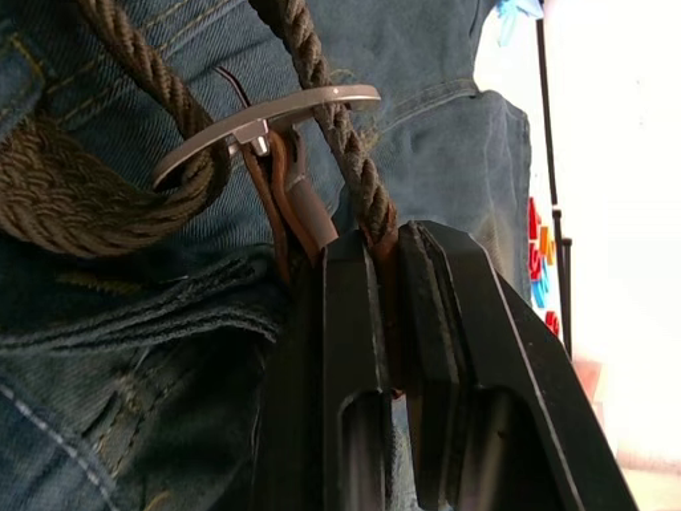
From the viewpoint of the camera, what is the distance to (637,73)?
0.56 meters

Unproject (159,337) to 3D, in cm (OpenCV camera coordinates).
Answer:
(-3.3, 1.5, 9.7)

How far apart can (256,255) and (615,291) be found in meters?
0.63

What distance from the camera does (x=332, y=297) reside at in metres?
0.07

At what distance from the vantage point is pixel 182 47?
0.465 feet

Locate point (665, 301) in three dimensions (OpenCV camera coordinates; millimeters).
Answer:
(386, 55, 603)

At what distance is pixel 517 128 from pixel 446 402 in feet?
1.46

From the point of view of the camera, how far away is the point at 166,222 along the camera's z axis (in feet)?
0.33

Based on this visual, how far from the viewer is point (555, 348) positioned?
6.4cm

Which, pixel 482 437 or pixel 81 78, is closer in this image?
pixel 482 437

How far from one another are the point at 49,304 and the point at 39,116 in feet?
0.12

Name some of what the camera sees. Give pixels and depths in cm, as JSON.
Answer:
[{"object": "buckle", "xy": [266, 125], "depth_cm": 9.1}]

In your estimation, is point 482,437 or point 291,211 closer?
point 482,437

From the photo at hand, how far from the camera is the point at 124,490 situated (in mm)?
103

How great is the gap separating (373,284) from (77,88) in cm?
7.9

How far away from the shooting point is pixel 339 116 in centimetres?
8.6

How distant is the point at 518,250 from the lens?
45.4 centimetres
